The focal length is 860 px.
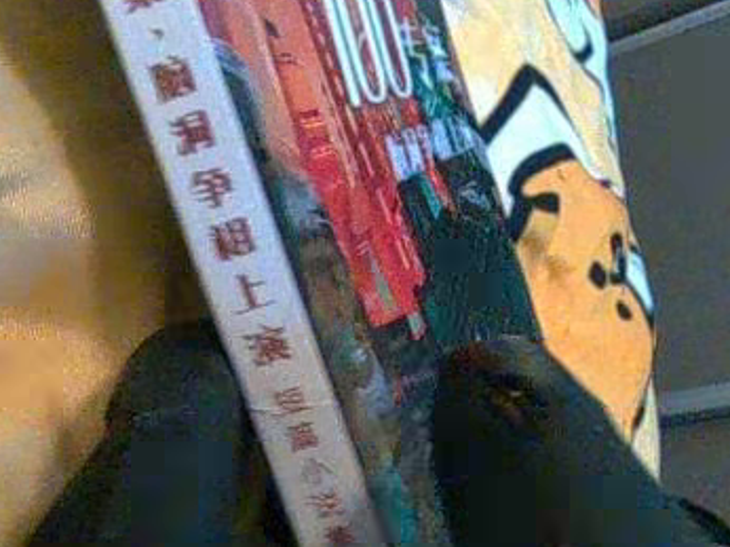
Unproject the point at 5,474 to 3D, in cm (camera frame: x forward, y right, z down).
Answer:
(8.2, -3.6, 2.0)

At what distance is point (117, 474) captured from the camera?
77 mm

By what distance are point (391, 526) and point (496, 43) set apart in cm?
19.6

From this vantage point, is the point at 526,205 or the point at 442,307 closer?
the point at 442,307

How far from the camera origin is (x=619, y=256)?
0.314m

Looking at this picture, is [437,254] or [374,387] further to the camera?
[437,254]

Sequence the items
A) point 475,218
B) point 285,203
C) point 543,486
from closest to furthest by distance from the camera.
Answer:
point 543,486 → point 285,203 → point 475,218

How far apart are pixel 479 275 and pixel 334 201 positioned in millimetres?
75

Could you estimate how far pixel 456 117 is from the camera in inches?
7.87

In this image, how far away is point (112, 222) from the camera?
0.098 meters

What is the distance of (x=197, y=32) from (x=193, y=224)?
0.79 inches

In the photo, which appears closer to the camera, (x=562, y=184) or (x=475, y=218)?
(x=475, y=218)

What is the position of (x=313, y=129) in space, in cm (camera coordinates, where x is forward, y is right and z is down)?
(11.5, -0.7, -1.9)

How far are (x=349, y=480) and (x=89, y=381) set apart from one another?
0.030m

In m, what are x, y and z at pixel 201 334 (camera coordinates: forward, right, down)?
(0.096, -0.019, 0.007)

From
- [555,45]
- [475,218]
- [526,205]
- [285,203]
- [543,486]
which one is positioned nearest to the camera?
[543,486]

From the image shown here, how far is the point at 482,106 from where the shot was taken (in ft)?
0.769

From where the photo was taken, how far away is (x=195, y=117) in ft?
0.296

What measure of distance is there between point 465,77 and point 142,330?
151 millimetres

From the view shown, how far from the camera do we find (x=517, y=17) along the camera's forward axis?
0.296 metres

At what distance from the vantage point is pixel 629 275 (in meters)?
0.322

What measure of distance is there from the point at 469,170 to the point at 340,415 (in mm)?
117

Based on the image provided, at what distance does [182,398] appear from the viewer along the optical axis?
0.085 m
